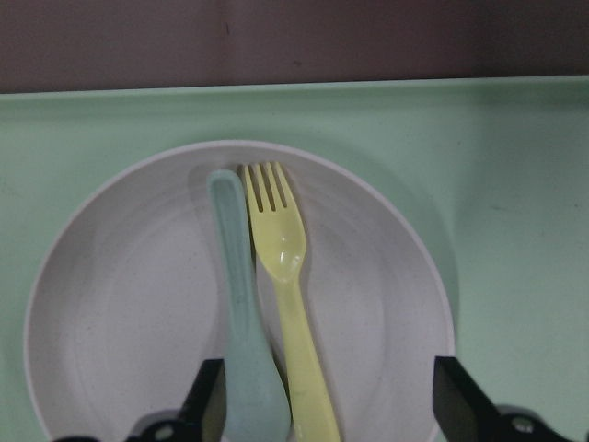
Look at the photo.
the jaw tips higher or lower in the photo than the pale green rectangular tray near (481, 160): lower
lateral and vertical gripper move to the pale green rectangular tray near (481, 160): right: 82 millimeters; up: 84 millimeters
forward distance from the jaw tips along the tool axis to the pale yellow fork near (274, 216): 50 millimeters
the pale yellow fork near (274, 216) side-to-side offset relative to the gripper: left: 23 millimeters
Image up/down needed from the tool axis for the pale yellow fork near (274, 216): up
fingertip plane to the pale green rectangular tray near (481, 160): 64 millimeters
